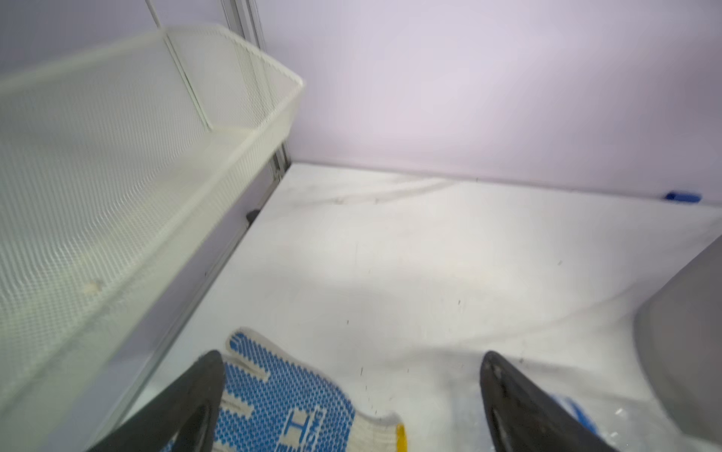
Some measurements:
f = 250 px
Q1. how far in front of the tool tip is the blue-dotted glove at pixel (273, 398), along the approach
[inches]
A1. 3.1

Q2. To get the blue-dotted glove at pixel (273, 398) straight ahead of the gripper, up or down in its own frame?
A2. down

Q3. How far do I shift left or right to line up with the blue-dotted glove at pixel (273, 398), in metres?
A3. 0.072 left

